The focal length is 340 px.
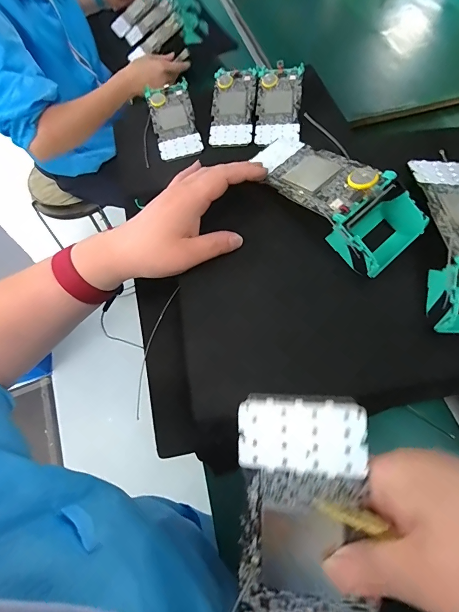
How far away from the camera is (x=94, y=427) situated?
4.064 ft

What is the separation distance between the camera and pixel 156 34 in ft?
2.488

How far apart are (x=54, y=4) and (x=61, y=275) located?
0.803 meters

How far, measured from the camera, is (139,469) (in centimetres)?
120.0

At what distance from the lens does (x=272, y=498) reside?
182 mm

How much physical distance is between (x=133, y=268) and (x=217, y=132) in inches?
13.47

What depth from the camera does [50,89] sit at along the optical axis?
625mm

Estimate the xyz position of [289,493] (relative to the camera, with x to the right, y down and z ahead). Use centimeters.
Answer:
(3.2, 9.9, 18.0)

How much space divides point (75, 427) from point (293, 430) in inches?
49.31

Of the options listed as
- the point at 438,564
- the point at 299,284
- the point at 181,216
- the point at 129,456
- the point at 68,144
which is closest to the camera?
the point at 438,564

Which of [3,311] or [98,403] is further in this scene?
[98,403]

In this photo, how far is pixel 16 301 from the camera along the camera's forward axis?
1.000 feet

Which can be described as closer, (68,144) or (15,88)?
(15,88)

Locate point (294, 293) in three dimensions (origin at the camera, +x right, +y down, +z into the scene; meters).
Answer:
(0.060, -0.012, 0.317)

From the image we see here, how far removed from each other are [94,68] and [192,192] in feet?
2.819

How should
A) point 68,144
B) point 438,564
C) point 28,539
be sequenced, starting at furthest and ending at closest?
1. point 68,144
2. point 28,539
3. point 438,564

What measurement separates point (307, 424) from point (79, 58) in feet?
3.324

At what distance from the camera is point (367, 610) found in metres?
0.165

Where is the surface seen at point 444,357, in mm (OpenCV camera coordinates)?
(183, 44, 292)

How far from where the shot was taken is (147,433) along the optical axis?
123.5 cm

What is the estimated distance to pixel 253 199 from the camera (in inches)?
12.78

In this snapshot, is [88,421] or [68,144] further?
[88,421]

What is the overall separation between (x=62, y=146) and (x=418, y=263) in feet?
2.330
